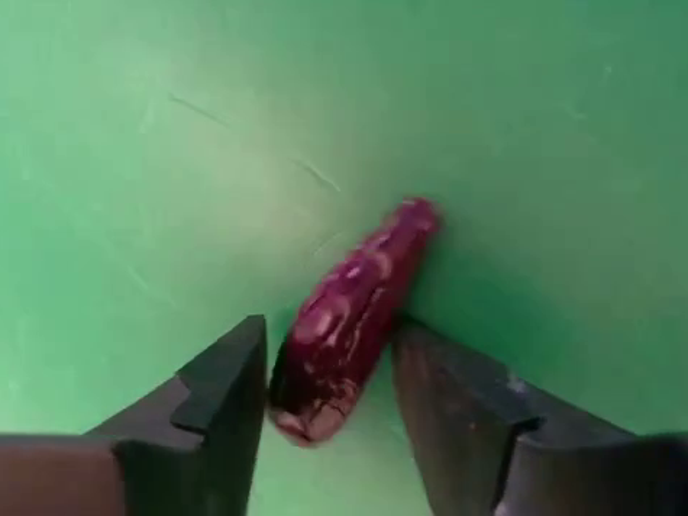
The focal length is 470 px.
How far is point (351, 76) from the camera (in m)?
0.113
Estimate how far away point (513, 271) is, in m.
0.108
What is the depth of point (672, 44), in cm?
9.8
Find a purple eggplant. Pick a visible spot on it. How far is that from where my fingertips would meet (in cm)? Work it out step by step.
Where the fingertips would meet: pixel (334, 342), depth ≈ 11.0 cm
Purple eggplant: pixel (336, 336), depth ≈ 8.9 cm
Forward = object depth − fingertip depth = 8.9 − 11.0 = -2.1 cm
Right of the fingertips ≈ -0.1 cm
Down from the fingertips ≈ -0.5 cm
Total distance = √(forward² + right² + down²) = √((-2.1)² + (-0.1)² + (-0.5)²) = 2.2 cm
